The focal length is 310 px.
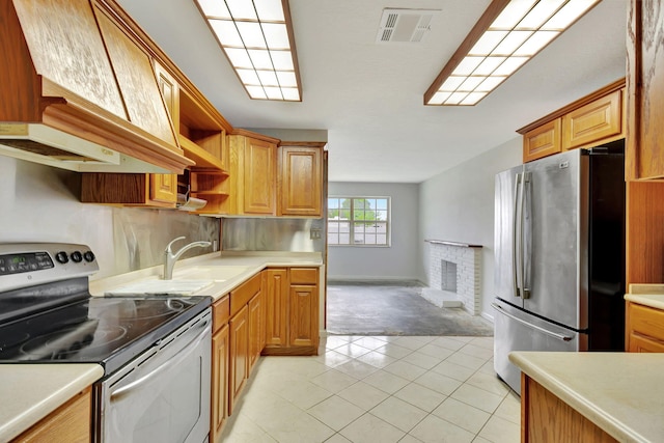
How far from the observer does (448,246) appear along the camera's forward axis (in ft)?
18.9

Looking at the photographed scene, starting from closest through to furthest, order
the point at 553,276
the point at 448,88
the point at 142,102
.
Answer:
the point at 142,102 → the point at 553,276 → the point at 448,88

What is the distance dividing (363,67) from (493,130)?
7.15 feet

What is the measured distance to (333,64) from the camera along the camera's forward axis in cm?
217

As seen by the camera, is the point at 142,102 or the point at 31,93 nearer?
the point at 31,93

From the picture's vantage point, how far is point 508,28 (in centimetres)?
168

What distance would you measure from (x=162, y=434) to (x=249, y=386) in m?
1.43

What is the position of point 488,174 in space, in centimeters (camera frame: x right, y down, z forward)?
(230, -69, 452)

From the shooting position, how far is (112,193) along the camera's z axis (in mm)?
1591

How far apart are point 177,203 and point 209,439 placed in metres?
1.44

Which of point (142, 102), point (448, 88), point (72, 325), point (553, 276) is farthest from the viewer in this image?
point (448, 88)

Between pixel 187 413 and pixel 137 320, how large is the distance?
49 cm

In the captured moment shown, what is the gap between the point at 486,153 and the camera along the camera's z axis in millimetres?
4609

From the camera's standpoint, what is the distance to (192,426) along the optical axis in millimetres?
1384

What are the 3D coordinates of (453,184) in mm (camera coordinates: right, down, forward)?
(2296, -704, 5777)

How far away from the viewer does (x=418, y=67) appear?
220 centimetres

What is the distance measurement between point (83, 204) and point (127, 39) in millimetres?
849

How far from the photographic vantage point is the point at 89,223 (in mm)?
1638

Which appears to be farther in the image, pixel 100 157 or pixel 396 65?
pixel 396 65

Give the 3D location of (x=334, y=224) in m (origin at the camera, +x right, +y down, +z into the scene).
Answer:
(0.07, 0.08, 7.95)

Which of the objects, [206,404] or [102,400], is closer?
[102,400]

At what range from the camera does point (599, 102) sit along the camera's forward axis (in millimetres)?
2010

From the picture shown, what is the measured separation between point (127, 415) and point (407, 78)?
2.51 m
